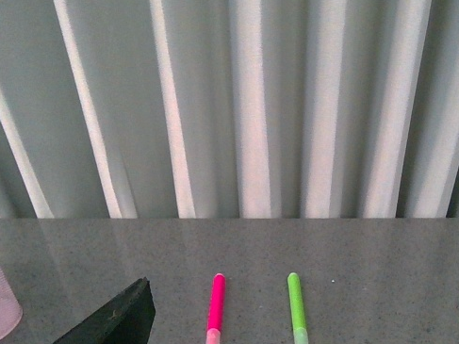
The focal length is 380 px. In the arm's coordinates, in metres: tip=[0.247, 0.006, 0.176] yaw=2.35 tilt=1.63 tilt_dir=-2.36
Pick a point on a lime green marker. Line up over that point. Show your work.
Lime green marker: pixel (299, 320)
Going straight down, the gripper lands: below the picture
Gap right in the picture ~ 0.017 m
Gap up in the picture ~ 0.253 m
Picture right, in the arm's axes = (cos(yaw), sin(yaw)) = (cos(2.35), sin(2.35)) = (-0.703, 0.711)
Picture up, in the arm's axes = (-sin(yaw), cos(yaw)) = (-0.711, -0.703)
Move = gap right * picture right + gap up * picture up = 0.017 * (-0.703, 0.711) + 0.253 * (-0.711, -0.703) = (-0.192, -0.166) m
Target = tip + move = (0.247, 0.006) + (-0.192, -0.166) = (0.055, -0.160) m
Length of the move = sqrt((-0.192)**2 + (-0.166)**2) = 0.254 m
Already lined up (within 0.02 m)? 0.254 >= 0.02, so no
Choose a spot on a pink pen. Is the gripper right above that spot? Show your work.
Pink pen: pixel (215, 318)
Going straight down, the gripper lands: below the picture
Gap right in the picture ~ -0.081 m
Gap up in the picture ~ 0.255 m
Picture right, in the arm's axes = (cos(yaw), sin(yaw)) = (cos(2.35), sin(2.35)) = (-0.703, 0.711)
Picture up, in the arm's axes = (-sin(yaw), cos(yaw)) = (-0.711, -0.703)
Move = gap right * picture right + gap up * picture up = -0.081 * (-0.703, 0.711) + 0.255 * (-0.711, -0.703) = (-0.124, -0.237) m
Target = tip + move = (0.247, 0.006) + (-0.124, -0.237) = (0.123, -0.231) m
Length of the move = sqrt((-0.124)**2 + (-0.237)**2) = 0.267 m
Lined up (within 0.02 m)? 0.267 >= 0.02, so no
